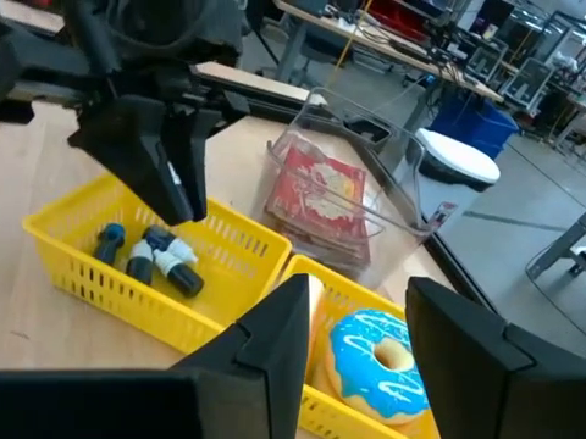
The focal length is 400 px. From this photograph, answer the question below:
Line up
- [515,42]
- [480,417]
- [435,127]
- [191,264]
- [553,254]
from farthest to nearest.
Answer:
[515,42] > [435,127] > [553,254] > [191,264] > [480,417]

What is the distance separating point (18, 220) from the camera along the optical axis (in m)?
0.314

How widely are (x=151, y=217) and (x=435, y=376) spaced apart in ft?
0.999

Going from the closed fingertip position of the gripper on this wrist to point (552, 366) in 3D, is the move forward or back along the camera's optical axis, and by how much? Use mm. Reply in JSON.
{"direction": "back", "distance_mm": 52}

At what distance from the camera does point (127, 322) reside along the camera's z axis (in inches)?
11.10

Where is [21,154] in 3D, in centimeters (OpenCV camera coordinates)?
(-24.3, -5.9, 36.8)

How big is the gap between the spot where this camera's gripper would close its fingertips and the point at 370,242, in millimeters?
294

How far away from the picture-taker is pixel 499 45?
4444 mm

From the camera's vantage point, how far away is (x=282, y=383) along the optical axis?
0.070m

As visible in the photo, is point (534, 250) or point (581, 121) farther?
point (581, 121)

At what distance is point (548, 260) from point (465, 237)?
53.9 centimetres

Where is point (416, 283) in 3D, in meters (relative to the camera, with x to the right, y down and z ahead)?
(0.031, 0.016, 0.096)

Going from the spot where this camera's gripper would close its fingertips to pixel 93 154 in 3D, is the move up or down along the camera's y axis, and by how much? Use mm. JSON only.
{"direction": "up", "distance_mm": 59}

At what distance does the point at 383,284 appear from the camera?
0.431m

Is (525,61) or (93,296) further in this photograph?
(525,61)

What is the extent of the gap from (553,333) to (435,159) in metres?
1.285

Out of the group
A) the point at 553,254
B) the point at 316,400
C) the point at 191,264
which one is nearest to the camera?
the point at 316,400

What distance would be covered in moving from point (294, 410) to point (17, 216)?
1.042 ft

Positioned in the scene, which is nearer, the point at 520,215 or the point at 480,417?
the point at 480,417

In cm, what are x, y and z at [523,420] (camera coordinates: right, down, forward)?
(3.2, 2.8, 5.3)

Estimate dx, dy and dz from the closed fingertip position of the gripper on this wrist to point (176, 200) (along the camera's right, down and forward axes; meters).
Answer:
(-0.089, -0.031, 0.142)

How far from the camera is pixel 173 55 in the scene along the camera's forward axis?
245mm

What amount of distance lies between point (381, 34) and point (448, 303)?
8.817ft

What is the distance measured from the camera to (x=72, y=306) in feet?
0.906

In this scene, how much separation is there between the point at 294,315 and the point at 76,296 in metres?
0.255

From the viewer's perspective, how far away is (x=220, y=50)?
24.7 cm

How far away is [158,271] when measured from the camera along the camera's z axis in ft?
1.061
